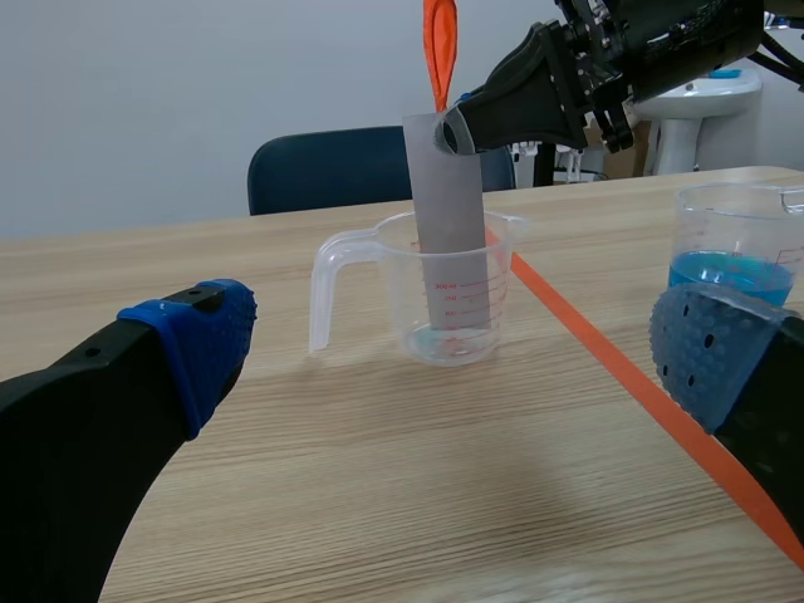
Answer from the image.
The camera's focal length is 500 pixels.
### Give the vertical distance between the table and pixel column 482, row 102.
Roughly 16.5 cm.

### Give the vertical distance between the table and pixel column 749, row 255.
Roughly 6.9 cm.

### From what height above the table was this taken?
Roughly 18.9 cm.

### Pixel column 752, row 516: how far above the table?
Roughly 0.0 cm.

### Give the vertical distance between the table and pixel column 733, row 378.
Roughly 13.6 cm.

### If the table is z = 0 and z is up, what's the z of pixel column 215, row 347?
Roughly 13.8 cm.

